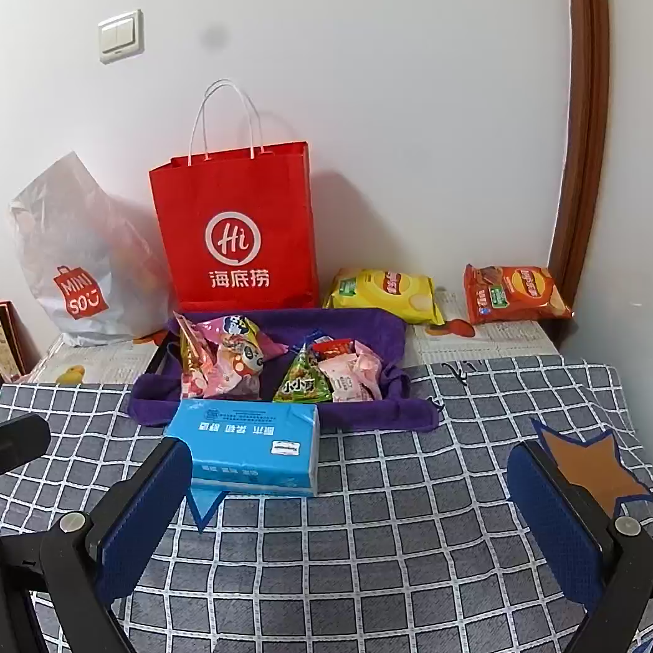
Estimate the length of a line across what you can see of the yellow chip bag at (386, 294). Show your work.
Physical span ≈ 16.7 cm
Opposite edges: (332, 288), (435, 301)
Span in pixels = √((435 − 332)² + (301 − 288)²) = 104 px
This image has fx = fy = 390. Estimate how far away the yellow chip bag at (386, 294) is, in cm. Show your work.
Distance = focal length × physical span / span in pixels = 390 × 16.7 / 104 = 62.6 cm
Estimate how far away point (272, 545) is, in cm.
31.3
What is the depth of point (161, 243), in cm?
63.1
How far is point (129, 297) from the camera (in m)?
0.532
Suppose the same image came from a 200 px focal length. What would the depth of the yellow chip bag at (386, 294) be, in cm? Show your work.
Distance = focal length × physical span / span in pixels = 200 × 16.7 / 104 = 32.1 cm
